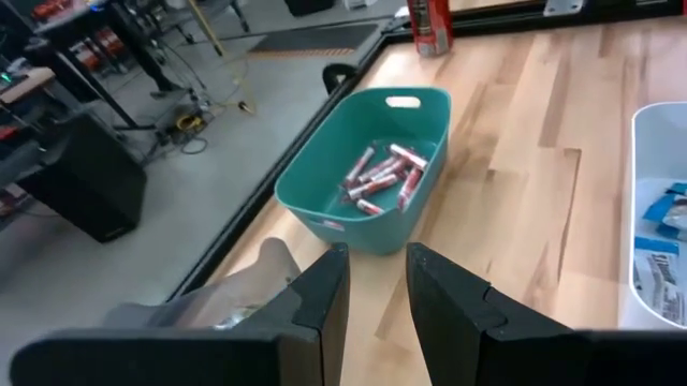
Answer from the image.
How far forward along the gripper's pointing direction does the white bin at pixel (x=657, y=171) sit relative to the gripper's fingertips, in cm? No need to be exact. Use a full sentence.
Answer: The remaining forward travel before the fingers are even with the white bin at pixel (x=657, y=171) is 20 cm.
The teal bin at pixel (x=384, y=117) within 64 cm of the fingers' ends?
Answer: Yep.
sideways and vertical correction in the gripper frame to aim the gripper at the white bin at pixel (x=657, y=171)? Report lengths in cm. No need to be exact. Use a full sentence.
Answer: The in-plane displacement from the gripper axis to the white bin at pixel (x=657, y=171) amounts to 26 cm to the right and 3 cm down.
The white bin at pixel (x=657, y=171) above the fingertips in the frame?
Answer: Yep.
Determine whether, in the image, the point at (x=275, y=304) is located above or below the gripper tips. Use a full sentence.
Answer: The point at (x=275, y=304) appears below the gripper tips in the image.
